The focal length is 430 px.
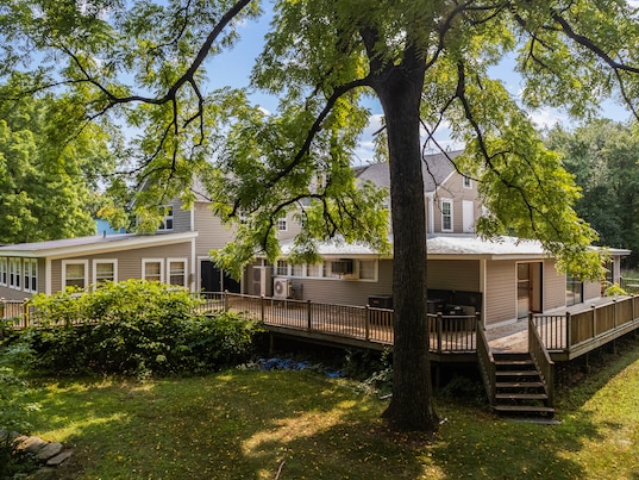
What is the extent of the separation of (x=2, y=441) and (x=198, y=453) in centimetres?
271

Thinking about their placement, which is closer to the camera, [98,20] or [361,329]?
[98,20]

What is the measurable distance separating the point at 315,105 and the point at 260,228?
3510mm

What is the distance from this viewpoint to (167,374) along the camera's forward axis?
11.1 metres

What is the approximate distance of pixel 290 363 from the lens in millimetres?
12211

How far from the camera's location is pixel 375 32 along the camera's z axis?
23.8ft

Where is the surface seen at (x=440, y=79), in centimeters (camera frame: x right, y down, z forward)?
(315, -417, 1109)

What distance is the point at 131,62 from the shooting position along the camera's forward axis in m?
8.62

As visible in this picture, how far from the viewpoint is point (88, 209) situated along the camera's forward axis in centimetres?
3819

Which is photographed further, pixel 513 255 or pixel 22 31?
pixel 513 255

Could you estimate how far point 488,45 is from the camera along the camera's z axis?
10.6 metres

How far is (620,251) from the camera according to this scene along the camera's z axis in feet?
62.0

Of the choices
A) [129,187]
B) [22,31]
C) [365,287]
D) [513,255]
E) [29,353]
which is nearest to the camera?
[29,353]

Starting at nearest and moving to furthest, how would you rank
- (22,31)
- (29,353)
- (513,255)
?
(29,353)
(22,31)
(513,255)

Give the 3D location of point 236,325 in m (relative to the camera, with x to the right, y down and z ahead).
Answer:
(-2.42, 2.49, 12.39)

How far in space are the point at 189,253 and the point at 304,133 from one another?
424 inches

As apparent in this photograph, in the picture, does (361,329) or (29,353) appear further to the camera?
(361,329)

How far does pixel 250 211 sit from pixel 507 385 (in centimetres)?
650

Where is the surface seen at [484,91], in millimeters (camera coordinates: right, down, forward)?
(4302, -3871, 11139)

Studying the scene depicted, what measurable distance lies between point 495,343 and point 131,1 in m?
10.9

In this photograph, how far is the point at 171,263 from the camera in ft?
58.2

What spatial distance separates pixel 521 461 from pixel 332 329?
20.5 ft

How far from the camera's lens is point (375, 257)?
45.7 ft
